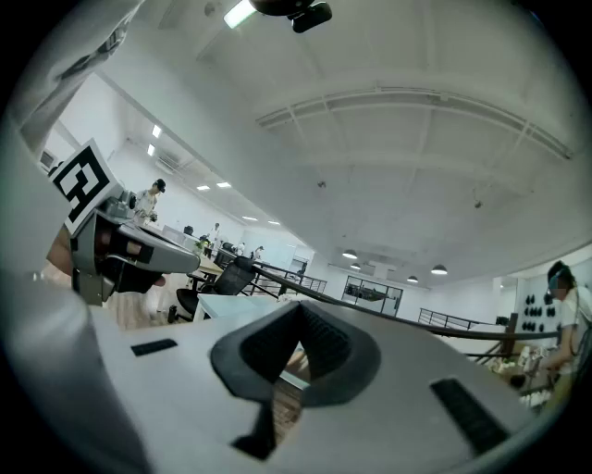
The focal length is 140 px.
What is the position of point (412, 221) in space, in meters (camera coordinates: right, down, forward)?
(3.039, -0.311, 3.162)

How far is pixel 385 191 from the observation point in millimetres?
2828

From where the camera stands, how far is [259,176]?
2554 mm

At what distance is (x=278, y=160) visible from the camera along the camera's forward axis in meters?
2.79

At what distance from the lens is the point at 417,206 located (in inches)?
106.21

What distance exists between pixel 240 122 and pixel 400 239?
5.22 metres

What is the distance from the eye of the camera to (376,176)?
261.4 cm

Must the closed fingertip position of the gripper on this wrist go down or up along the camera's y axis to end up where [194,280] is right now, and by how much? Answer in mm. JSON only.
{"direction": "down", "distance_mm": 531}

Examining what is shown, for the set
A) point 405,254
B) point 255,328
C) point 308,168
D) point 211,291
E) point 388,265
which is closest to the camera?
point 255,328

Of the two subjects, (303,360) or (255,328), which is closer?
(255,328)

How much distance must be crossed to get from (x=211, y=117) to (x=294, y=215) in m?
2.85

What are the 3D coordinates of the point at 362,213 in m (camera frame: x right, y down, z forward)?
(1.819, -0.580, 3.843)

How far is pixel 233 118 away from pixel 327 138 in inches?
67.40

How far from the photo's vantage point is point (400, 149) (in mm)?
1882

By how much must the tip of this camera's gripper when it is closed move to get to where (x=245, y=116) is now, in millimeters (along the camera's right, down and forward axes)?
(-931, -2072, 1777)

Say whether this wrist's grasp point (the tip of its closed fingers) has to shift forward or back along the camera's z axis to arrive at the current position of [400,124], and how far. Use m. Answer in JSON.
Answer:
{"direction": "forward", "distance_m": 1.421}

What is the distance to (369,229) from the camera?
431.3 cm

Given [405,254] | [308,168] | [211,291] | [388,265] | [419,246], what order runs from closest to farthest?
[211,291] < [308,168] < [419,246] < [405,254] < [388,265]

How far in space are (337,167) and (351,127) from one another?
3.199 feet

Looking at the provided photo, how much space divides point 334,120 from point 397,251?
4.92m

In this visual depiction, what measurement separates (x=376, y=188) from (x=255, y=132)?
2784 mm

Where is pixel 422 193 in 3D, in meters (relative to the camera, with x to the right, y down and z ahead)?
(2.616, -0.860, 2.342)

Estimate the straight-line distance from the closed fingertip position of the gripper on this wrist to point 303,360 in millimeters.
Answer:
796

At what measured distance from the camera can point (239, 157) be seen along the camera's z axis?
6.875 feet

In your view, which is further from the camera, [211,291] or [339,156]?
[339,156]

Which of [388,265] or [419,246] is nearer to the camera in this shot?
[419,246]

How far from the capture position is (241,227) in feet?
21.70
